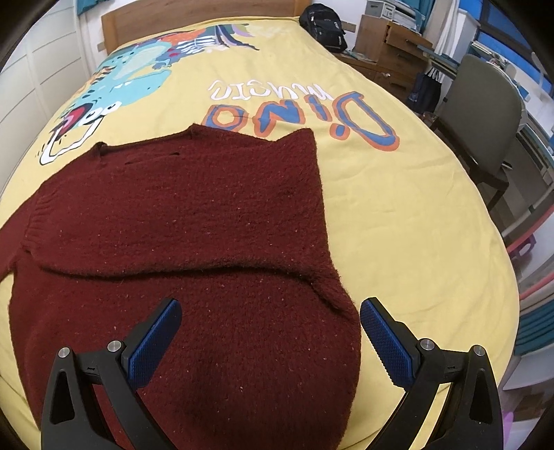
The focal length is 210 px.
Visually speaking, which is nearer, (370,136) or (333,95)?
(370,136)

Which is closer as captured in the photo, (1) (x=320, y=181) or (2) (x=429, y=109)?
(1) (x=320, y=181)

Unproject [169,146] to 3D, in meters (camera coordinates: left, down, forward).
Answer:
(0.144, -0.126, 0.256)

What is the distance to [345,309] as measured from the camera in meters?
0.17

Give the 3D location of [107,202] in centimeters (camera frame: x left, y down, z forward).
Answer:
(20.9, -4.2, 20.8)

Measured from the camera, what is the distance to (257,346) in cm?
15.5

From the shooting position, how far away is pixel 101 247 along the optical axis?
7.20 inches

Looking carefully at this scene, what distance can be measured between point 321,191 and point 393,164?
0.541 ft

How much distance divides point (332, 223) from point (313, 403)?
17.8 centimetres

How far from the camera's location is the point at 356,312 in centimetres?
17.0

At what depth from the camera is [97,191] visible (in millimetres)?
215

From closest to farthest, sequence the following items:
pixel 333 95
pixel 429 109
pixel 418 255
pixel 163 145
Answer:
pixel 418 255
pixel 163 145
pixel 333 95
pixel 429 109

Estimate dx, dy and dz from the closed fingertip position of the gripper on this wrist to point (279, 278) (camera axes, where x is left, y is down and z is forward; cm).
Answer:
(-0.5, 0.0, 5.5)

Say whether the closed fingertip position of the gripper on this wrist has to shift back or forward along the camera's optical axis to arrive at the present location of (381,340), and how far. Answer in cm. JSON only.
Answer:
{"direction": "back", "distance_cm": 5.0}

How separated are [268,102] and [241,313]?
357 millimetres

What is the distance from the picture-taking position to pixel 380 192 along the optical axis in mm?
249

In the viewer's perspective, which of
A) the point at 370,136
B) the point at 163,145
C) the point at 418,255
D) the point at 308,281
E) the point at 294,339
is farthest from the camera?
the point at 370,136

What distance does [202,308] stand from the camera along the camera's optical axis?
0.17 m

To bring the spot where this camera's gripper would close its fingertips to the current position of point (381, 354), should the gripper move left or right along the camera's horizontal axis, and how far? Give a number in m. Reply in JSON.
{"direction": "right", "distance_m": 0.048}

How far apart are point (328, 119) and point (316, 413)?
40.3cm

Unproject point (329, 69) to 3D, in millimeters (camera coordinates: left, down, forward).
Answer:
(-186, -550, 530)

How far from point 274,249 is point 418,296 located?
166 millimetres

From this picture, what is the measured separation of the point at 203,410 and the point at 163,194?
0.22 meters

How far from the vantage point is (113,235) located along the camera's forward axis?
19.0 centimetres

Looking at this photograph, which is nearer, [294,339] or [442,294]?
[294,339]

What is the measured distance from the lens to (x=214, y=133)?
0.851ft

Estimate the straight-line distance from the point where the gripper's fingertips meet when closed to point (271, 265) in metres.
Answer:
0.05
